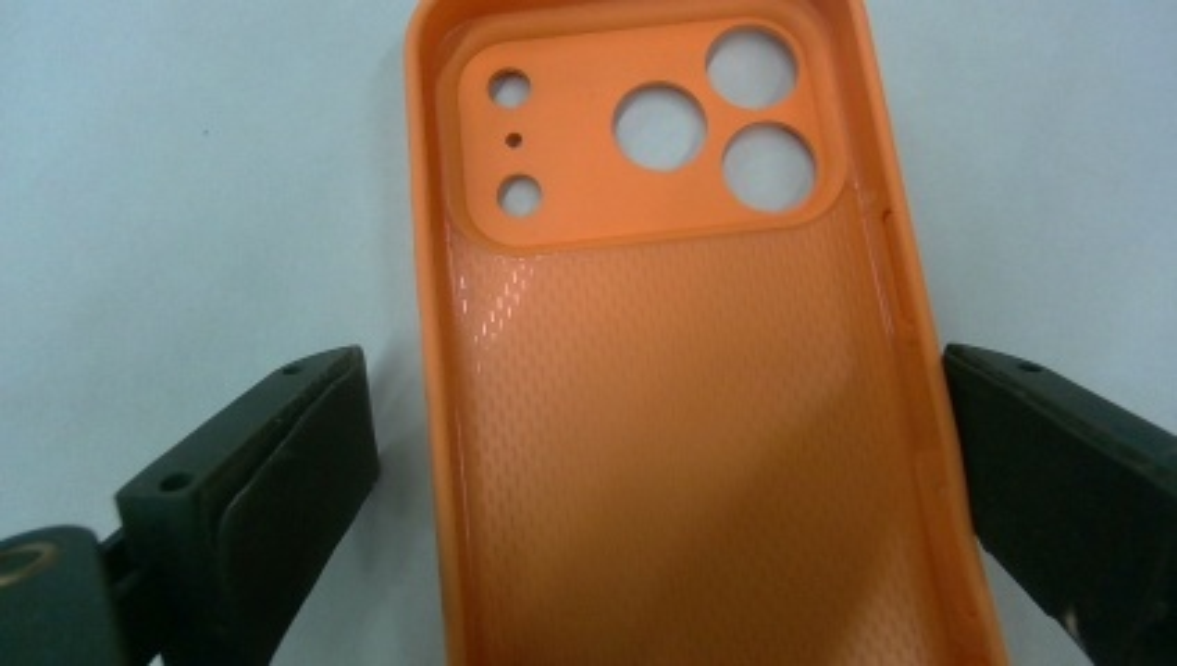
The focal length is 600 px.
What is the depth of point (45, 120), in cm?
10.9
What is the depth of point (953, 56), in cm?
11.3
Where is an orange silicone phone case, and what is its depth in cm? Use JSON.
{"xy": [700, 481], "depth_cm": 8.6}
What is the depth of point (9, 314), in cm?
10.2
